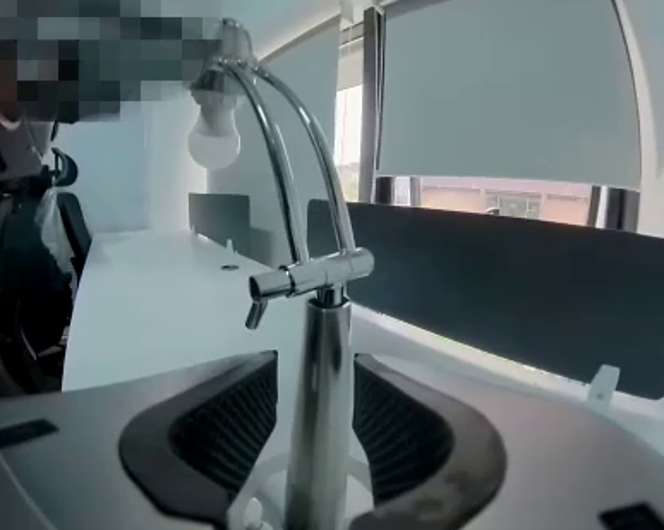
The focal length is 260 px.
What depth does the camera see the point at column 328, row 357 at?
11.7 centimetres
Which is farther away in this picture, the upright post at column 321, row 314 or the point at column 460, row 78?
the point at column 460, row 78
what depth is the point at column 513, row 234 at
36.2 centimetres
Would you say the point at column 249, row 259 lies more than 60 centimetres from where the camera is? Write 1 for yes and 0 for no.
1
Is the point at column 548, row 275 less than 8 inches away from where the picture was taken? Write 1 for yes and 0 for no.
0
